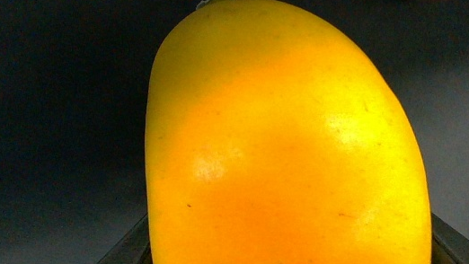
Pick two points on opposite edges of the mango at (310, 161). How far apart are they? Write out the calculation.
Physical size ≈ 5.7 cm
Edges: (146, 161), (423, 161)
Size in pixels = 423 - 146 = 277 px
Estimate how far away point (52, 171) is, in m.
0.162
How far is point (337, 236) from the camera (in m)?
0.063
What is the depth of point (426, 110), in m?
0.168
